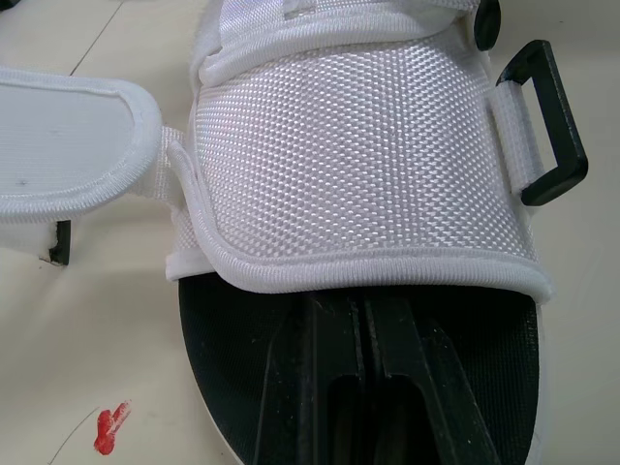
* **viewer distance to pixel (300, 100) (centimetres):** 8
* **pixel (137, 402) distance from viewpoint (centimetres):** 11
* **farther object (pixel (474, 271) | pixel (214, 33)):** pixel (214, 33)
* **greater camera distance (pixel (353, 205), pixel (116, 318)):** pixel (116, 318)
